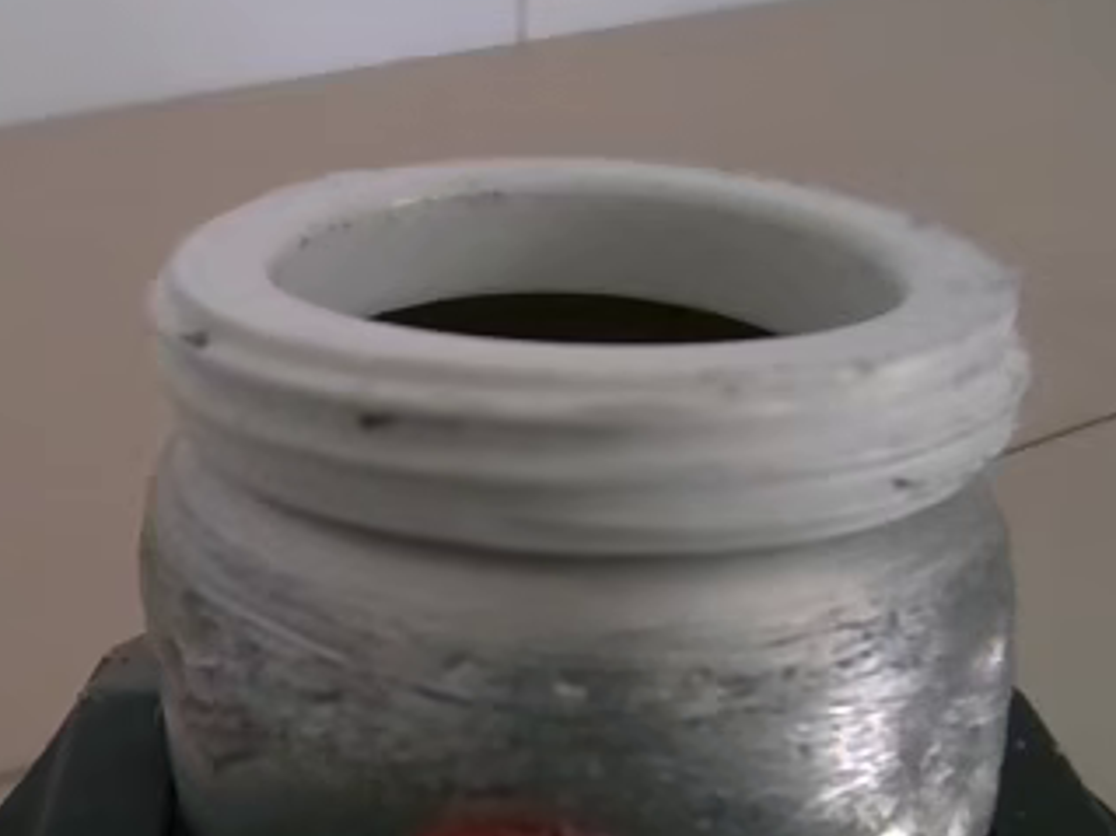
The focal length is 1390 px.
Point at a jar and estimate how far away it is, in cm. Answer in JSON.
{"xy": [571, 505], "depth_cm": 5.4}
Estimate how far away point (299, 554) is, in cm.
5.8
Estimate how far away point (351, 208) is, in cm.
7.1
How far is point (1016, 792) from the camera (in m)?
0.070
